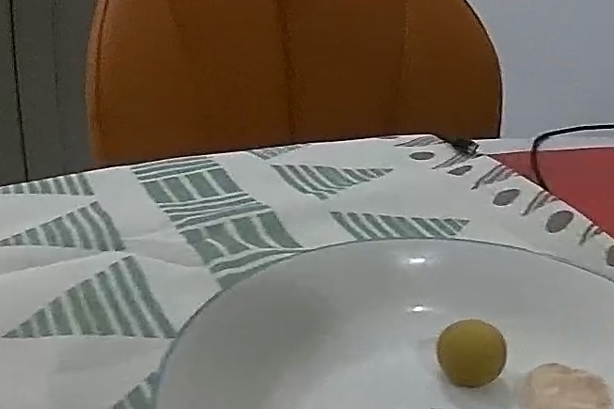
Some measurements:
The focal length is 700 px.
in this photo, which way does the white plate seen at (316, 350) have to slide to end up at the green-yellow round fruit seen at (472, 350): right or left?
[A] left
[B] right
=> B
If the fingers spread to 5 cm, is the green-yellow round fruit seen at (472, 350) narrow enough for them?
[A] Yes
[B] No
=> A
